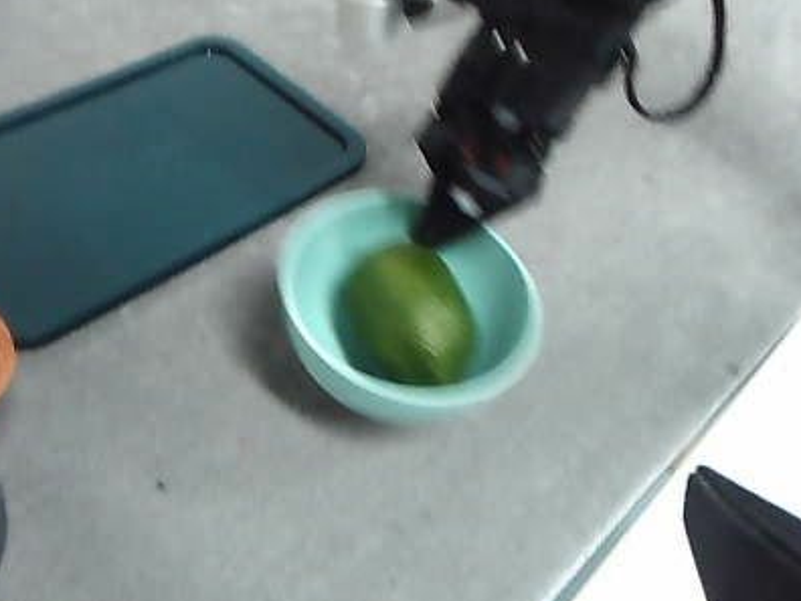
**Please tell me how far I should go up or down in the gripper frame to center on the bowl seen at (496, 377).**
The gripper should go 12.4 centimeters down.

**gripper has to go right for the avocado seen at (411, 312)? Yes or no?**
Yes

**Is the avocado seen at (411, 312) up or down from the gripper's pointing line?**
It's down.

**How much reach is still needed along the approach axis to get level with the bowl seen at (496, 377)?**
28.0 centimeters forward.

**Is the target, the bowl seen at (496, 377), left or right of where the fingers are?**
From what I can see, right.

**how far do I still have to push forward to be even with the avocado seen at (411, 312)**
30.8 centimeters ahead.

